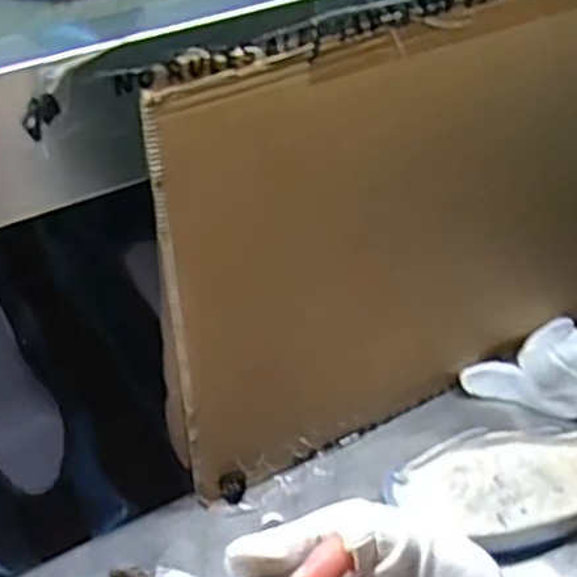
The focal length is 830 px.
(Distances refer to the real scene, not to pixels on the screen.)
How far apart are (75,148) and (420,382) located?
38.9 cm

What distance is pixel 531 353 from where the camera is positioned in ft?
2.63

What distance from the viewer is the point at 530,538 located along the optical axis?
683 millimetres

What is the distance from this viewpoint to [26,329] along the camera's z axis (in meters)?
0.94

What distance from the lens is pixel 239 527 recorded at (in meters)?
0.70

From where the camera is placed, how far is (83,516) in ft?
2.55

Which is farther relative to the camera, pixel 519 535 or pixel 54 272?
pixel 54 272

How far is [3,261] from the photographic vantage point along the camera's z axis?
3.357 feet

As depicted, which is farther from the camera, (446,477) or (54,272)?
(54,272)

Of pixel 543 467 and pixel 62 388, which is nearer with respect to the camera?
pixel 543 467

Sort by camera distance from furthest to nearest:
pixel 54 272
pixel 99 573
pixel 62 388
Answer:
1. pixel 54 272
2. pixel 62 388
3. pixel 99 573

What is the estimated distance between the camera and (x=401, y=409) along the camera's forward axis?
0.80m

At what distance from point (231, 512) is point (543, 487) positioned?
260mm

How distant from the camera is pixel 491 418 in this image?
82.4 cm

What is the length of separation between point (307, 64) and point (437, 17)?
107 millimetres

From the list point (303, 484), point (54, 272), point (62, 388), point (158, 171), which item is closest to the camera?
point (158, 171)

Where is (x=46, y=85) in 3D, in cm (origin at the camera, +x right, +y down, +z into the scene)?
(-13.0, -10.9, 42.8)

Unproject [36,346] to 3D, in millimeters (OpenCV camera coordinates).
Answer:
(-286, 66, 920)

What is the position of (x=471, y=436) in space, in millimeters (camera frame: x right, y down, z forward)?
(156, 126, 749)

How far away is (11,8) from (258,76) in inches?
6.50

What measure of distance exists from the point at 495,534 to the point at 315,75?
38.8 centimetres

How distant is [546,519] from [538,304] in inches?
10.38

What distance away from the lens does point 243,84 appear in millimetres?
494
